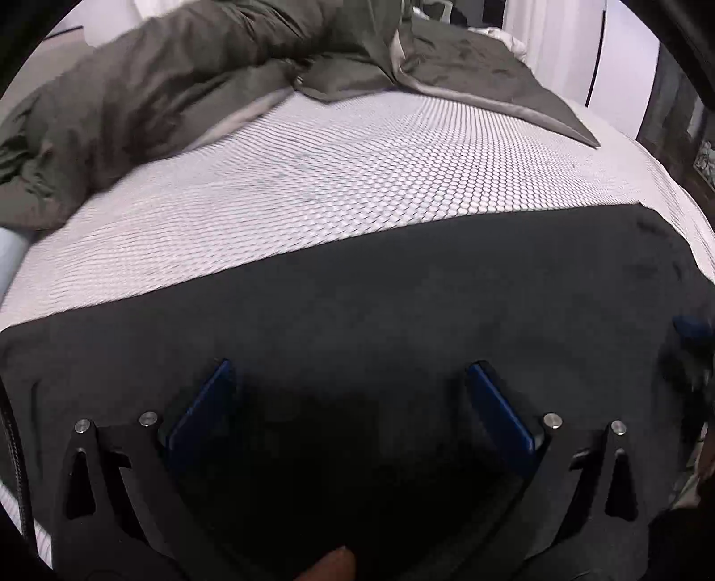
From the camera's point of view, is pixel (180, 449) more than 5 inches away? (yes/no)
=> No.
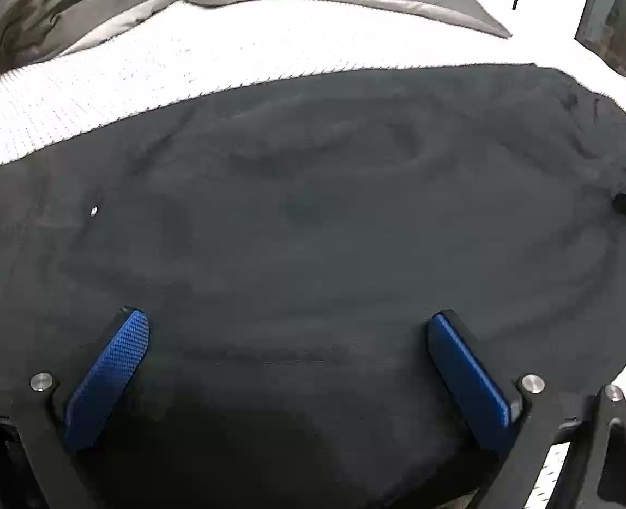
From the camera's point of view, is pixel (308, 457) more than 7 inches away? (yes/no)
=> No.
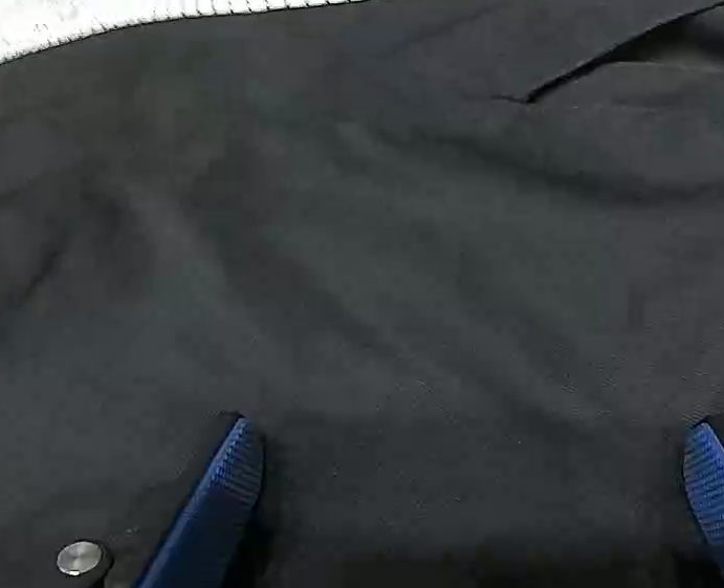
From the camera's point of view, is pixel (540, 133) more than 10 inches away? (yes/no)
=> No.
